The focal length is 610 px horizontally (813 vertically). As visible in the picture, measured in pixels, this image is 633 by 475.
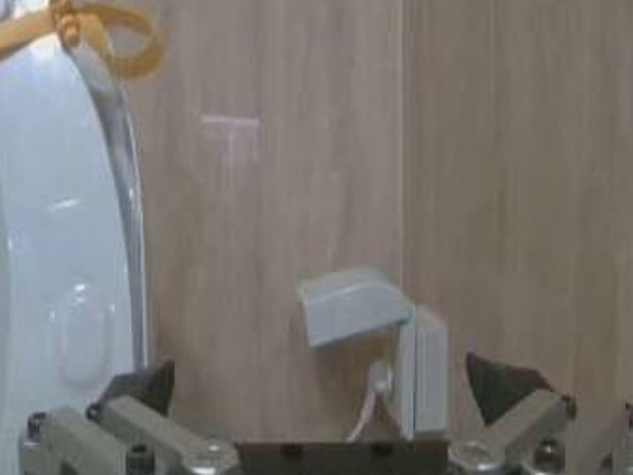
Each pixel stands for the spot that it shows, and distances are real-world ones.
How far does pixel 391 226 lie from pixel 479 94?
0.20m

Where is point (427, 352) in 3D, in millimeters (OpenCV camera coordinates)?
(113, 87, 630)

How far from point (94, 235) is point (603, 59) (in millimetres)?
349

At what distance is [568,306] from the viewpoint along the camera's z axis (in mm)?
447

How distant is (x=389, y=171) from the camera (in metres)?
0.76

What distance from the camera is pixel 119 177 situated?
1.341 ft

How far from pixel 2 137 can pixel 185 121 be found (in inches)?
12.61

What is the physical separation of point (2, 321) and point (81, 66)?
0.15 metres

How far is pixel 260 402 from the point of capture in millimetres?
733

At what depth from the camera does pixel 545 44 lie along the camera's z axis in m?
0.47

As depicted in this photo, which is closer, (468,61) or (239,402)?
(468,61)

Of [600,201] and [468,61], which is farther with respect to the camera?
[468,61]

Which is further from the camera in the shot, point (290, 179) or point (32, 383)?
point (290, 179)

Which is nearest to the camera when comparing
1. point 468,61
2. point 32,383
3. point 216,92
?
point 32,383

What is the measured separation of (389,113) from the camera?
0.76 meters

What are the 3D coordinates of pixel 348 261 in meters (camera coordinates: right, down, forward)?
(0.038, 0.022, 0.747)

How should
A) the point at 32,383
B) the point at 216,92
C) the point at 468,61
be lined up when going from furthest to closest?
the point at 216,92
the point at 468,61
the point at 32,383

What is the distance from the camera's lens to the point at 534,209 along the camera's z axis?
494mm

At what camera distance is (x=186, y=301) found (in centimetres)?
71.8

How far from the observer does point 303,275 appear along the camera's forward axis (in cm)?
74.0

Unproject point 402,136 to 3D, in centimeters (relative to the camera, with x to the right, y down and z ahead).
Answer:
(10.7, -9.6, 76.3)

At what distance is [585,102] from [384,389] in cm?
35.5

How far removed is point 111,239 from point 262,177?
34.7cm
